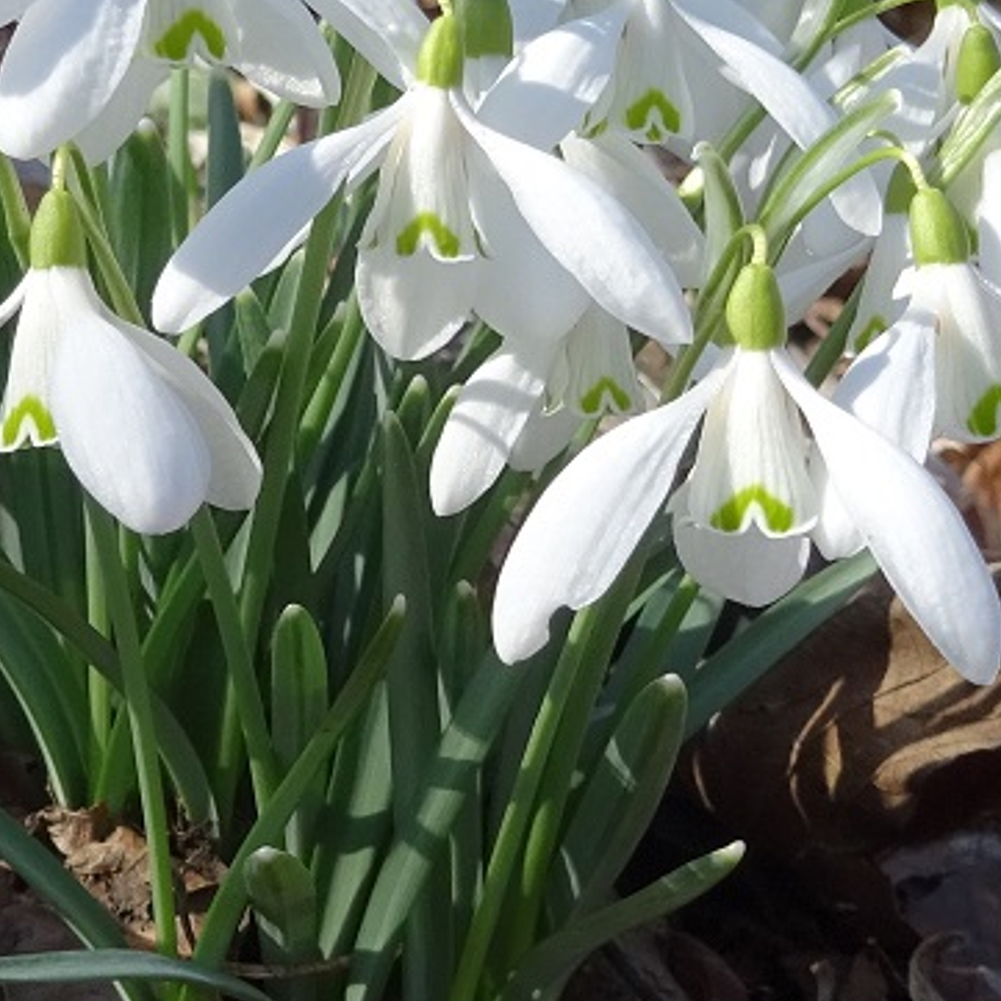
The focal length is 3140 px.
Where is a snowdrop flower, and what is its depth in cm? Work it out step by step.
Pixel: (436, 225)
Opposite edges: (206, 214), (664, 262)
Span in pixels = sqrt((664 - 206)**2 + (262 - 214)**2) = 461 px
Physical span ~ 3.2 cm
Distance = focal length * physical span / span in pixels = 3140 * 3.2 / 461 = 21.8 cm
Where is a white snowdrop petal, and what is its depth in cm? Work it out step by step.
Pixel: (910, 533)
Opposite edges: (791, 370), (999, 669)
Span in pixels = sqrt((999 - 791)**2 + (669 - 370)**2) = 364 px
Physical span ~ 2.4 cm
Distance = focal length * physical span / span in pixels = 3140 * 2.4 / 364 = 20.7 cm
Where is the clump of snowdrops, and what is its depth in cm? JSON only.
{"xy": [375, 306], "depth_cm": 22.5}
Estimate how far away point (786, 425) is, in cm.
21.5
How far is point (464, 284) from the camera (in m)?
0.222
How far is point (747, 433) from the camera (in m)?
0.215
